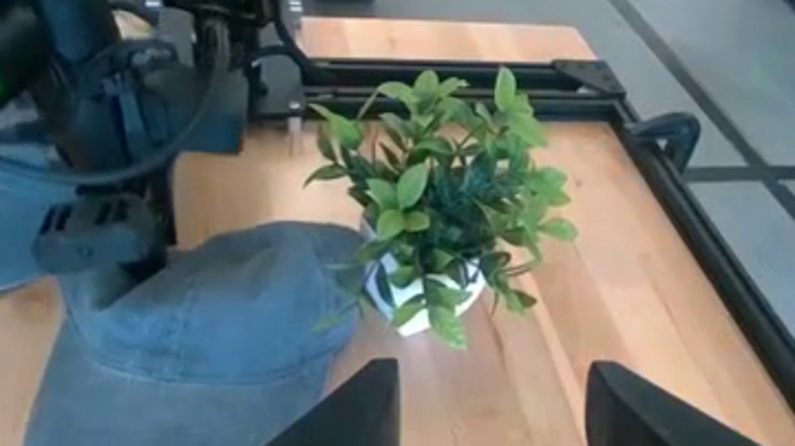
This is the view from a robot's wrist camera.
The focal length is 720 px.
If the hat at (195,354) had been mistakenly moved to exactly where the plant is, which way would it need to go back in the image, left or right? Left.
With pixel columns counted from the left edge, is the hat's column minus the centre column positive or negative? Negative.
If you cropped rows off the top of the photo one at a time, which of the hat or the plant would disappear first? The plant.
